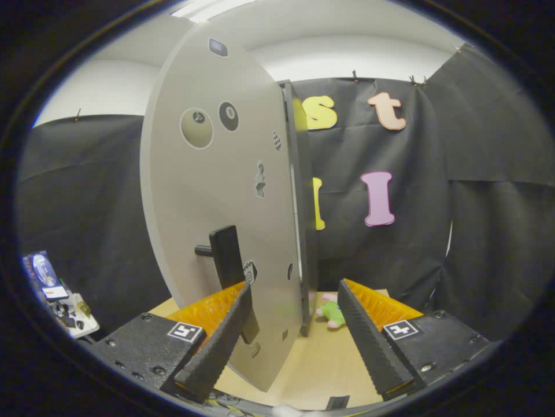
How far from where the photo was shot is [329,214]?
1475 mm

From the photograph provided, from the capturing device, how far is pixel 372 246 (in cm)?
134.1

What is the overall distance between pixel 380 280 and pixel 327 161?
1.234 m

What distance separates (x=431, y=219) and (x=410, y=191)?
12.51 inches

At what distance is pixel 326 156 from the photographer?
1.425 metres

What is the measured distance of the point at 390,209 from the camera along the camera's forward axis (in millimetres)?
1255

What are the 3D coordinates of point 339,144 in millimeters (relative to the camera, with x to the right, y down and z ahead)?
(478, -586, 1368)

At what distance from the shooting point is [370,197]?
1315 millimetres

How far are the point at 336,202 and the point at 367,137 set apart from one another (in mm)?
651

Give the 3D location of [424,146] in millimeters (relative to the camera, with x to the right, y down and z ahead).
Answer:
(1102, -566, 1052)

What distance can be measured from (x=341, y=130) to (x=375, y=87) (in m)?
0.588

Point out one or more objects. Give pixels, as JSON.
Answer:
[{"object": "grey cabinet door", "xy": [219, 197]}, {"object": "dark lever handle", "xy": [225, 255]}, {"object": "pale wooden tabletop", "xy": [311, 358]}]

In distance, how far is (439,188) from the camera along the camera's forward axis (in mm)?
1048

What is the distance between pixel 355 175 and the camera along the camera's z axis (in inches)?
53.10

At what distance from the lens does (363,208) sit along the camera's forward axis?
52.97 inches
